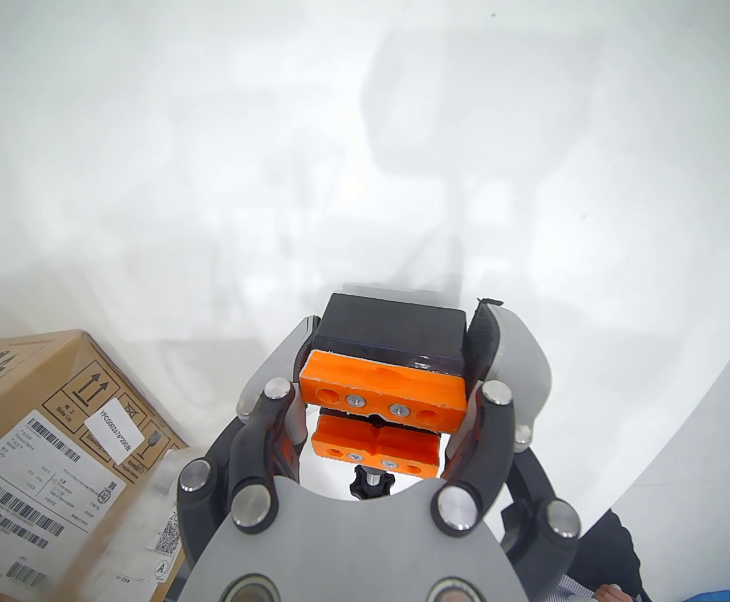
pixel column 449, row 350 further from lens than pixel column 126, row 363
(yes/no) no
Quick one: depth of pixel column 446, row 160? The depth is 10.3 centimeters.
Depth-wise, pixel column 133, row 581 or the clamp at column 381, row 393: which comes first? The clamp at column 381, row 393 sits closer.
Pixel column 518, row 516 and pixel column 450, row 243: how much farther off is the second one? 4.7 centimeters.
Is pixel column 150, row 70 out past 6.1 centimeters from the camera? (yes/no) yes
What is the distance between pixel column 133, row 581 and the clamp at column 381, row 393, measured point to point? They're about 32.1 centimeters apart.
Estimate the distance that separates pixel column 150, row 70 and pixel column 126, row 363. Somewhere around 22.0 centimeters.
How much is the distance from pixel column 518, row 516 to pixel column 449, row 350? The distance is about 5.0 centimeters.
